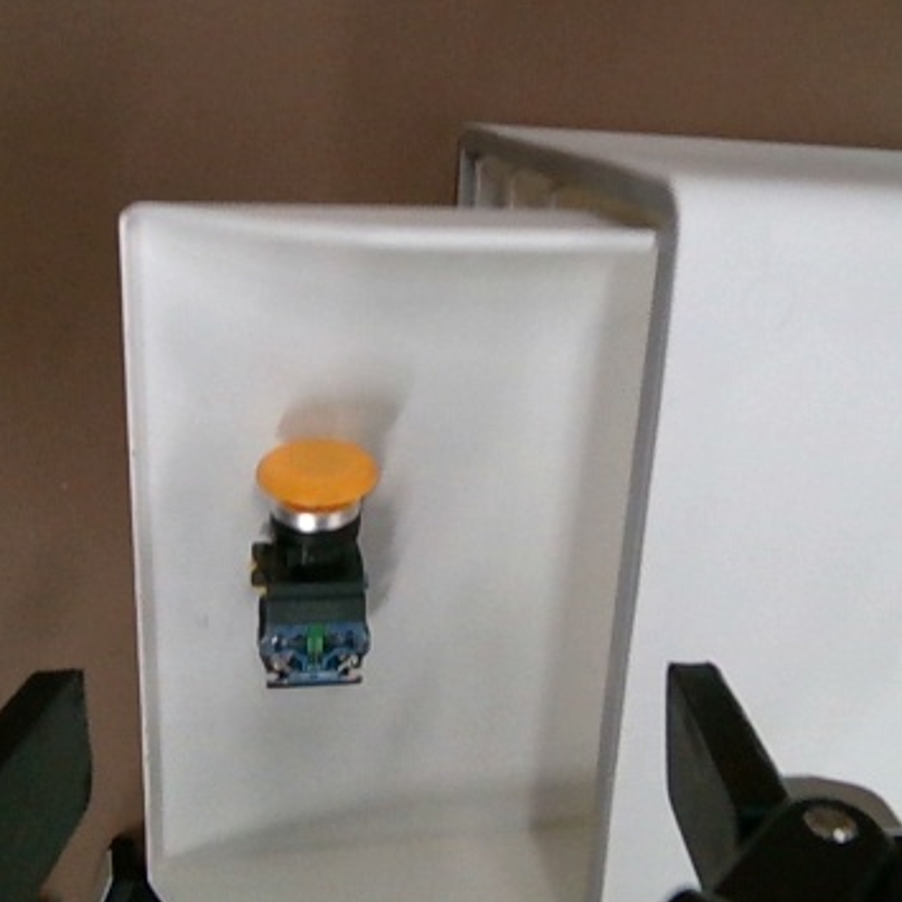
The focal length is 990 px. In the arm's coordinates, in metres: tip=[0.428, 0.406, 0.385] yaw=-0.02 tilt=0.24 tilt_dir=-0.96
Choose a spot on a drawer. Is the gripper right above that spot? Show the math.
Drawer: pixel (194, 476)
Where the gripper would land: (329, 351)
Error right in the picture: about -0.047 m
Error up in the picture: about -0.041 m
Picture right, in the arm's axes = (cos(yaw), sin(yaw)) = (cos(-0.02), sin(-0.02)) = (1.000, -0.020)
Picture up, in the arm's axes = (-sin(yaw), cos(yaw)) = (0.020, 1.000)
Move = error right * picture right + error up * picture up = -0.047 * (1.000, -0.020) + (-0.041) * (0.020, 1.000) = (-0.048, -0.040) m
Goal = tip + move = (0.428, 0.406) + (-0.048, -0.040) = (0.380, 0.366) m
Distance to move = sqrt((-0.048)^2 + (-0.040)^2) = 0.062 m
Lined up (within 0.02 m)? 0.062 >= 0.02, so no
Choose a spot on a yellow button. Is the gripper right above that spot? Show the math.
Yellow button: pixel (313, 557)
Where the gripper would land: (329, 351)
Error right in the picture: about -0.009 m
Error up in the picture: about -0.060 m
Picture right, in the arm's axes = (cos(yaw), sin(yaw)) = (cos(-0.02), sin(-0.02)) = (1.000, -0.020)
Picture up, in the arm's axes = (-sin(yaw), cos(yaw)) = (0.020, 1.000)
Move = error right * picture right + error up * picture up = -0.009 * (1.000, -0.020) + (-0.060) * (0.020, 1.000) = (-0.010, -0.060) m
Goal = tip + move = (0.428, 0.406) + (-0.010, -0.060) = (0.418, 0.346) m
Distance to move = sqrt((-0.010)^2 + (-0.060)^2) = 0.061 m
Lined up (within 0.02 m)? 0.061 >= 0.02, so no
